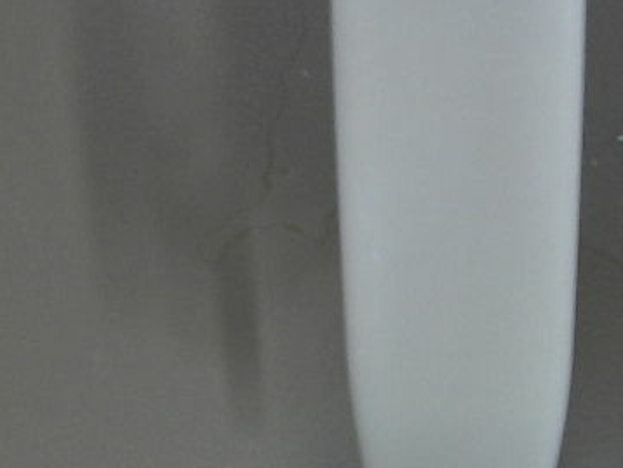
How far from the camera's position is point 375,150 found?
0.514 ft

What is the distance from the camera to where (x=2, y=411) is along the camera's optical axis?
214 mm

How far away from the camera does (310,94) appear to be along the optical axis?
0.596 feet

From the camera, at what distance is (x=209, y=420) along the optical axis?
0.669 feet

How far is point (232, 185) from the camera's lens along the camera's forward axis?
19.0cm

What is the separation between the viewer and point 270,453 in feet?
0.665

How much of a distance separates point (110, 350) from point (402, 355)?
0.079 metres

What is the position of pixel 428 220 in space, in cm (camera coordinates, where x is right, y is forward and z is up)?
(2.3, 15.4, 0.3)

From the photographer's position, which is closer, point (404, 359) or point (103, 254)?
point (404, 359)

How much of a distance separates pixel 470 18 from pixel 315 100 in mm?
48

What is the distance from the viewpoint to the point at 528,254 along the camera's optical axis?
154mm

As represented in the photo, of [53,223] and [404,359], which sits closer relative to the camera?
[404,359]

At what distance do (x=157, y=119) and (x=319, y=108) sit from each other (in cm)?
3.8

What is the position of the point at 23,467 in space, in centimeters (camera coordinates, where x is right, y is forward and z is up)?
(-7.3, 21.7, -5.9)

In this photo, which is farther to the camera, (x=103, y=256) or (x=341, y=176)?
(x=103, y=256)

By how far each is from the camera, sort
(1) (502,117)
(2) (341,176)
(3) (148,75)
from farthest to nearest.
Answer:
1. (3) (148,75)
2. (2) (341,176)
3. (1) (502,117)

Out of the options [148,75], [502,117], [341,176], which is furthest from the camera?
[148,75]

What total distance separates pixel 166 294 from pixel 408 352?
0.217 ft

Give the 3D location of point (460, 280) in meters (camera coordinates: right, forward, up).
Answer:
(0.029, 0.155, -0.009)

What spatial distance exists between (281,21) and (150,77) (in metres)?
0.033

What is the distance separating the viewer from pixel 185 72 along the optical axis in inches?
7.32

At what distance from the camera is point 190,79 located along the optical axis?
0.611 feet

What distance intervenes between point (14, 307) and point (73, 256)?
0.82 inches
